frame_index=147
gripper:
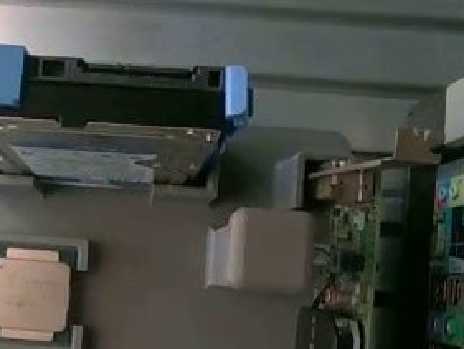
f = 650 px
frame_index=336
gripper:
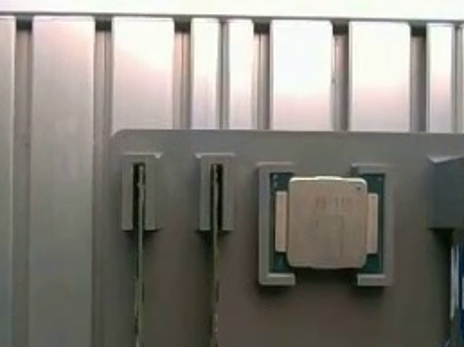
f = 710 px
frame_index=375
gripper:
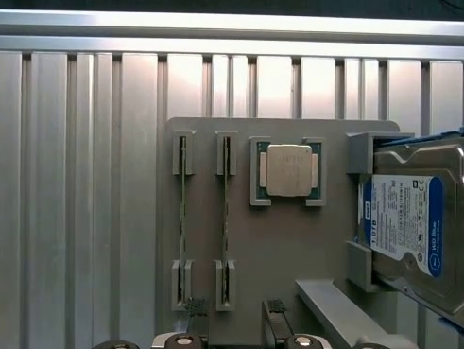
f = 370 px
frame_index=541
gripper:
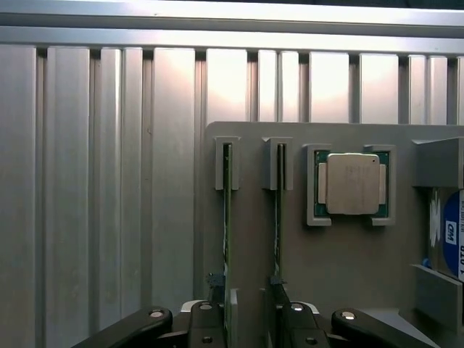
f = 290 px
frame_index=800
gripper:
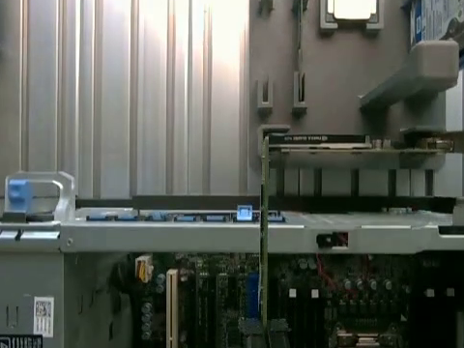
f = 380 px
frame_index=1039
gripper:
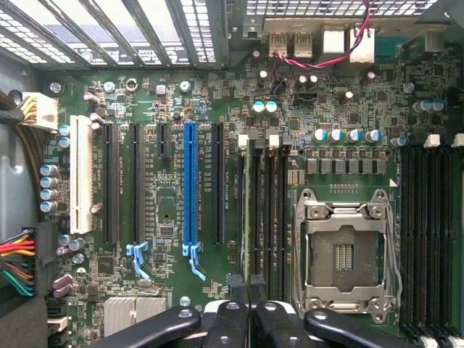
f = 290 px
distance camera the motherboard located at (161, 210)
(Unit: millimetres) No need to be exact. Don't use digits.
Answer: two hundred twenty-one millimetres
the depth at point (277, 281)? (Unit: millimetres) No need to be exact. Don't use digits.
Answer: two hundred eighteen millimetres
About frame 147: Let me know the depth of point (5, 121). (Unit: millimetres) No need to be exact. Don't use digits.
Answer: two hundred nineteen millimetres
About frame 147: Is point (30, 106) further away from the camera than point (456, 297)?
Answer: no
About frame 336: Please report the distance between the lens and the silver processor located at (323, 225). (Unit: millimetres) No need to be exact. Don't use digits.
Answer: three hundred thirty-eight millimetres
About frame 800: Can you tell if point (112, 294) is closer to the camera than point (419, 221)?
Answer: no
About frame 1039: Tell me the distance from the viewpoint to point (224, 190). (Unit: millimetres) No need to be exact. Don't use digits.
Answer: two hundred seventeen millimetres
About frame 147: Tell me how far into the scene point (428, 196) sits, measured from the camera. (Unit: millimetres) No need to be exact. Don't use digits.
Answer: three hundred seventy-eight millimetres
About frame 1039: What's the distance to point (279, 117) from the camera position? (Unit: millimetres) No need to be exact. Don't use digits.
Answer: two hundred twenty millimetres
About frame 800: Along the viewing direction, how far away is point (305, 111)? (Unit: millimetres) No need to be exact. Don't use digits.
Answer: three hundred ninety-eight millimetres
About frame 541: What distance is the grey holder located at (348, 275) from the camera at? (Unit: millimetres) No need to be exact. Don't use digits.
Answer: two hundred fourteen millimetres
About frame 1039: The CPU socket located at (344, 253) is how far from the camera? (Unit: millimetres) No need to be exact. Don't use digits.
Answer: two hundred seventeen millimetres
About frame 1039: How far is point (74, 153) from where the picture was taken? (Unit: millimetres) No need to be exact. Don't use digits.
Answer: two hundred six millimetres
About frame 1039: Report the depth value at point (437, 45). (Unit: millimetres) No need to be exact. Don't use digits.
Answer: one hundred ninety-five millimetres
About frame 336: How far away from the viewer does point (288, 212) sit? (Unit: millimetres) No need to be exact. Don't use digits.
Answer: three hundred thirty-eight millimetres
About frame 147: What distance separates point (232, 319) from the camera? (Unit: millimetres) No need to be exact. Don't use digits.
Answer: three hundred sixty-two millimetres
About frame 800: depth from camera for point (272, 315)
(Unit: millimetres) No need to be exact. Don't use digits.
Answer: three hundred eighty millimetres
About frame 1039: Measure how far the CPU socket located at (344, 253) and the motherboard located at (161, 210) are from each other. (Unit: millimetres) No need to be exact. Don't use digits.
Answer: one hundred forty-five millimetres
